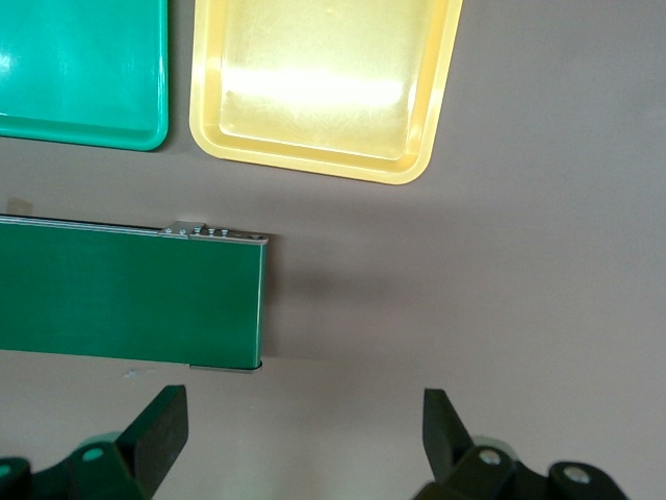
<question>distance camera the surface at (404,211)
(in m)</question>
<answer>about 0.490 meters</answer>
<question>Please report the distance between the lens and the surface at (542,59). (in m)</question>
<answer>about 0.444 meters</answer>
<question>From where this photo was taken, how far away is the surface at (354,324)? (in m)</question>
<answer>about 0.530 meters</answer>
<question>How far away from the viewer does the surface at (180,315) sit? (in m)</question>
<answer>about 0.448 meters</answer>
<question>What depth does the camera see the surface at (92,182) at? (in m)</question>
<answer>about 0.476 meters</answer>
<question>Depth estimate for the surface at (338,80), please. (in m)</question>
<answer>about 0.447 meters</answer>
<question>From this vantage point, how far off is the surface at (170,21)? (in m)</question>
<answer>about 0.428 meters</answer>
